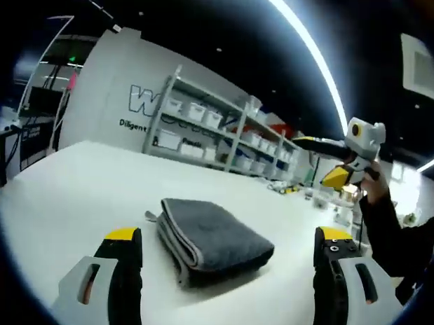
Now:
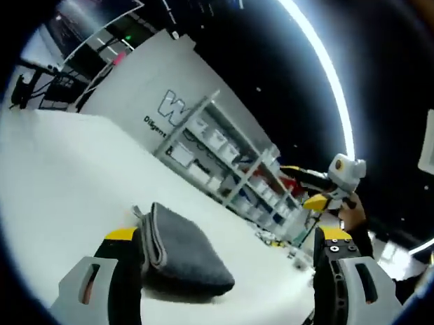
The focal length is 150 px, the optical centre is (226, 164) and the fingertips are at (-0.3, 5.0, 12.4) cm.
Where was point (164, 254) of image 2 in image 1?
[196, 251]
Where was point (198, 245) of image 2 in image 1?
[224, 225]
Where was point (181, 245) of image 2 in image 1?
[208, 233]
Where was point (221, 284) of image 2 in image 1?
[262, 254]
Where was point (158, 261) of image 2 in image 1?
[194, 262]
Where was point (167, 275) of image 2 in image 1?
[207, 271]
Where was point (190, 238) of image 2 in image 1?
[213, 221]
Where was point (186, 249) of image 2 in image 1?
[214, 234]
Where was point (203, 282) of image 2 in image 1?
[245, 261]
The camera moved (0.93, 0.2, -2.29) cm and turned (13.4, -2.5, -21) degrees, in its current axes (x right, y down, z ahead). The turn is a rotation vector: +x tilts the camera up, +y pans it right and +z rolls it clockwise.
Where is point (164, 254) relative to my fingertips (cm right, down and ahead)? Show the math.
Same point in image 1: (196, 251)
Lens distortion: too large to triangulate
Depth by eye ≈ 16.0 cm
Right of the camera ≈ -8.3 cm
Down from the camera ≈ 12.0 cm
From the fingertips = (right, down, depth) − fingertips = (-8.3, 12.0, 16.0) − (-0.3, 5.0, 12.4) = (-8.0, 7.0, 3.6) cm
Between the fingers? no
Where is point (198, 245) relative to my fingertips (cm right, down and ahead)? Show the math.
Same point in image 1: (224, 225)
Lens distortion: too large to triangulate
Depth by eye ≈ 25.6 cm
Right of the camera ≈ -5.5 cm
Down from the camera ≈ 15.8 cm
From the fingertips = (right, down, depth) − fingertips = (-5.5, 15.8, 25.6) − (-0.3, 5.0, 12.4) = (-5.2, 10.8, 13.2) cm
Between the fingers? no
